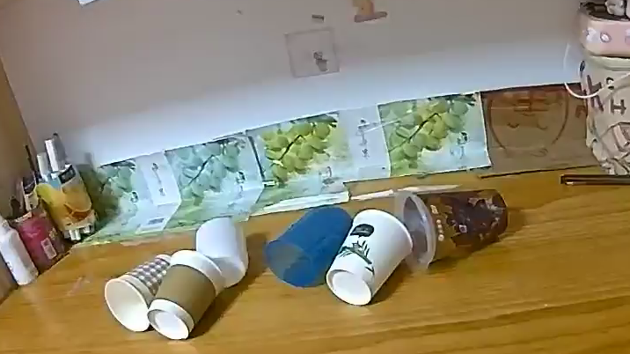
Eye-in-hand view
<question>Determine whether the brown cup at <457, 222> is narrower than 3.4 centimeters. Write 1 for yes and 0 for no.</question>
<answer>0</answer>
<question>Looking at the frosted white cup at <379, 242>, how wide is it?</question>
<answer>5.8 centimeters.</answer>
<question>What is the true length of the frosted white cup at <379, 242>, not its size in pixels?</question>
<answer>10.4 centimeters.</answer>
